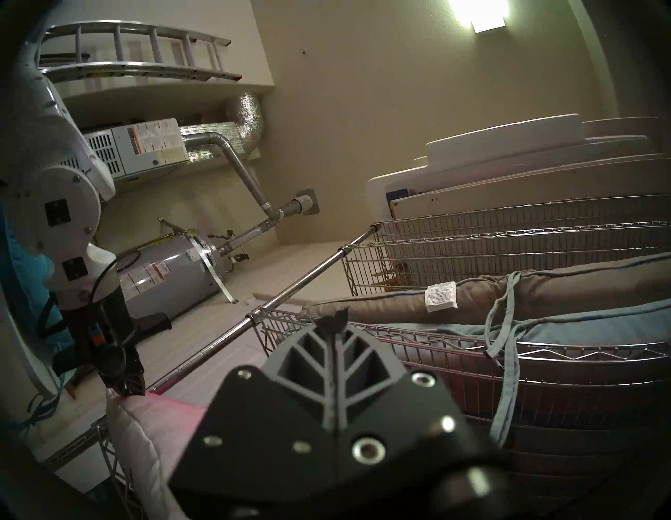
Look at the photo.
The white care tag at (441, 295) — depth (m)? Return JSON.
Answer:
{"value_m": 0.425}
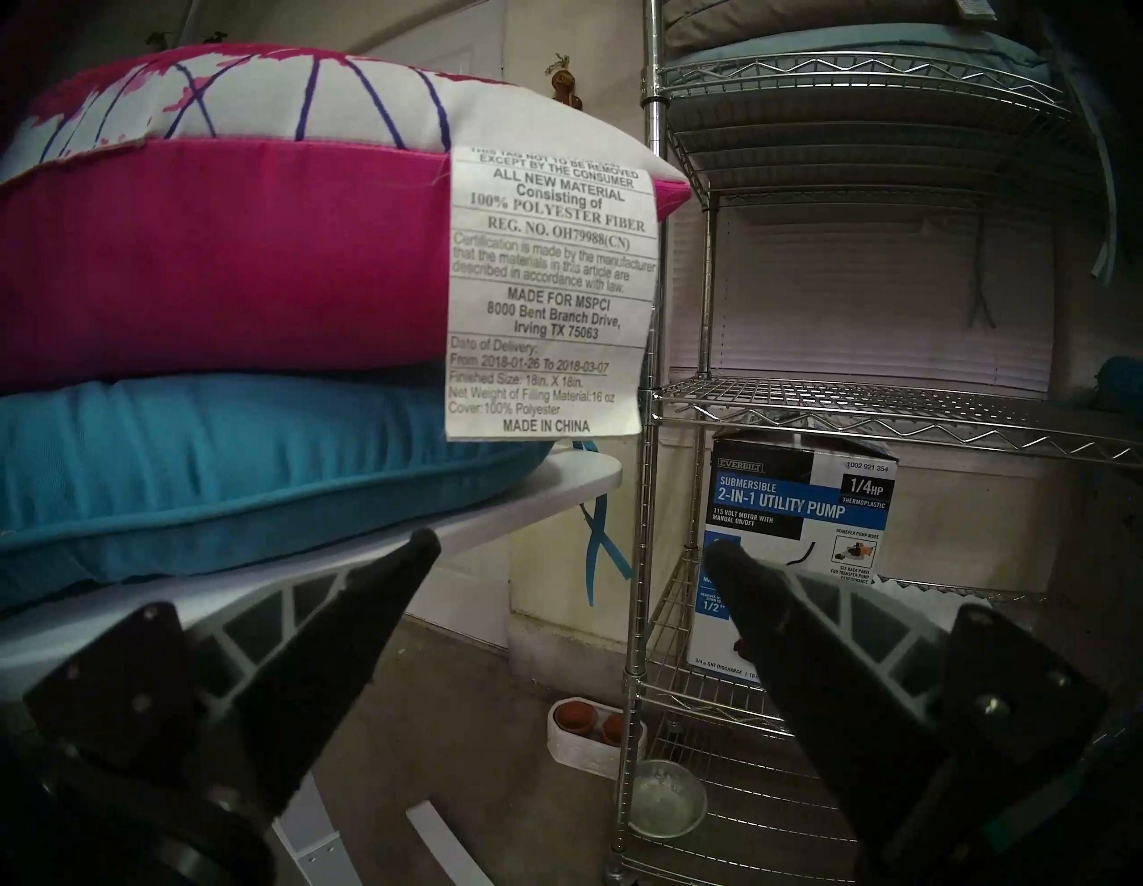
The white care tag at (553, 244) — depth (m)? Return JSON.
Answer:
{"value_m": 0.131}
